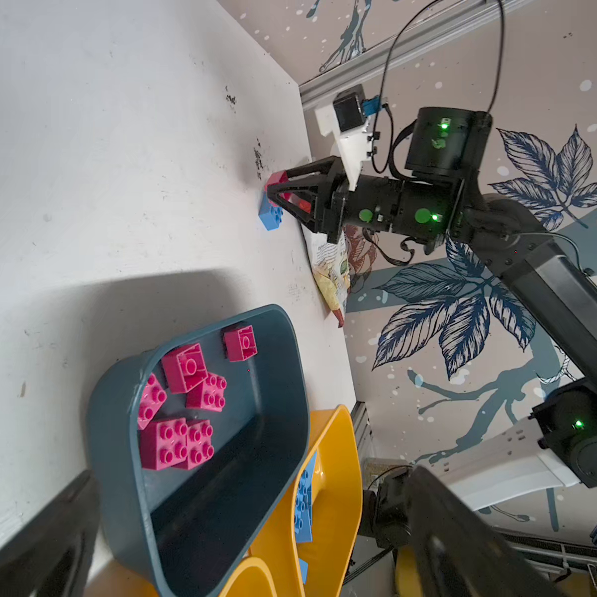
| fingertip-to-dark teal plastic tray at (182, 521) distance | 238 millimeters. |
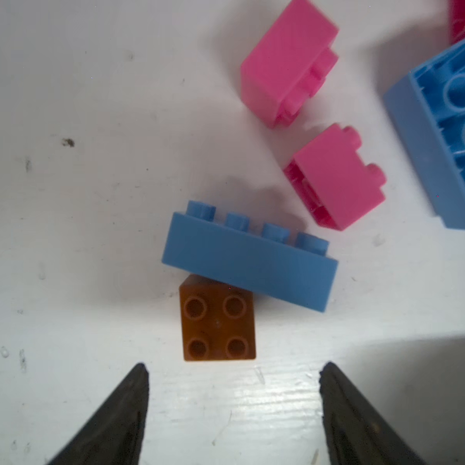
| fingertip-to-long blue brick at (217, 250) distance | 43 millimeters. |
